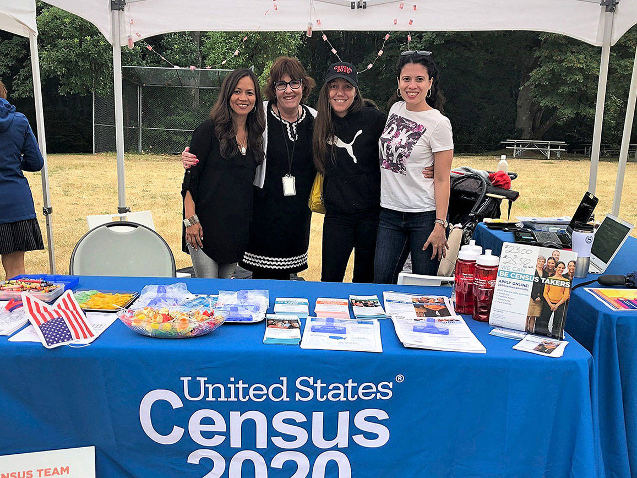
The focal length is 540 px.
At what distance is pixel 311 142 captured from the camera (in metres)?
2.70

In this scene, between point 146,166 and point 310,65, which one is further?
point 310,65

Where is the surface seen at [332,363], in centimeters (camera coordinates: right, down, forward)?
(4, 34, 149)

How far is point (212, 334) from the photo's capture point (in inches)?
63.2

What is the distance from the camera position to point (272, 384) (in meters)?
1.51

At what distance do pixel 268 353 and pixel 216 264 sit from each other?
1.38 m

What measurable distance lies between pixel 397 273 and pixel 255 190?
2.70 ft

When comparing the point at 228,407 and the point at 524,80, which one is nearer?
the point at 228,407

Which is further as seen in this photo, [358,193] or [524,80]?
[524,80]

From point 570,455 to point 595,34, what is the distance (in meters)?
2.83

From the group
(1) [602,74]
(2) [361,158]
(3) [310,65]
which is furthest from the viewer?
(3) [310,65]

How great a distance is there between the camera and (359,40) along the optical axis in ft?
53.0

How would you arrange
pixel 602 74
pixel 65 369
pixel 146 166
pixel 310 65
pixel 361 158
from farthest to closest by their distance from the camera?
pixel 310 65 → pixel 146 166 → pixel 602 74 → pixel 361 158 → pixel 65 369

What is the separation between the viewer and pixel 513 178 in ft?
12.1

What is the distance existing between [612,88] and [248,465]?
17.5 metres

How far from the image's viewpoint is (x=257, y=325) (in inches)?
66.5

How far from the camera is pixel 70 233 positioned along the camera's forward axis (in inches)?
263

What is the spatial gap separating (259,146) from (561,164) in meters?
13.4

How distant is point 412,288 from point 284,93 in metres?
1.15

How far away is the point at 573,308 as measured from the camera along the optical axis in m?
1.83

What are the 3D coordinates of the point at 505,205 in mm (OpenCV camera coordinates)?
(3114, -554, 8994)

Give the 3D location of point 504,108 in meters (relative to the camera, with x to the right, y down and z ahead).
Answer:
(5.83, -4.08, 16.94)

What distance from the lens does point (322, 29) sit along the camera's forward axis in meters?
3.48
